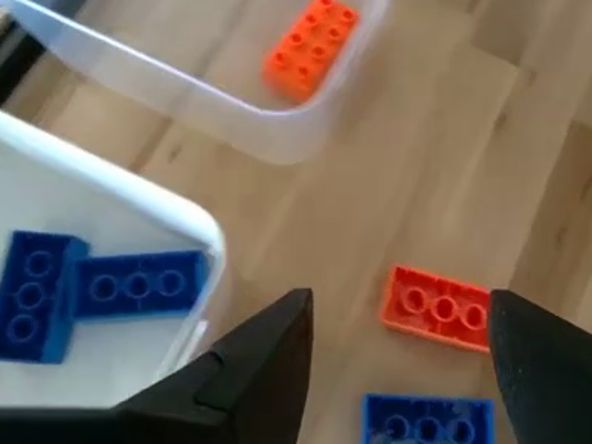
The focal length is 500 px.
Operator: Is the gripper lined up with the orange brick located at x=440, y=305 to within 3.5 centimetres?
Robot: no
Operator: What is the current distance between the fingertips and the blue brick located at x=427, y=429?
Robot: 16.0 centimetres
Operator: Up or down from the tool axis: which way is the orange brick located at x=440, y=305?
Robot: down
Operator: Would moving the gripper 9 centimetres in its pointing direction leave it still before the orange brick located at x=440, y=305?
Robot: yes
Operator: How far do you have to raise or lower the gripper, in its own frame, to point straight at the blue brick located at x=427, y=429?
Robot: 12.3 centimetres down
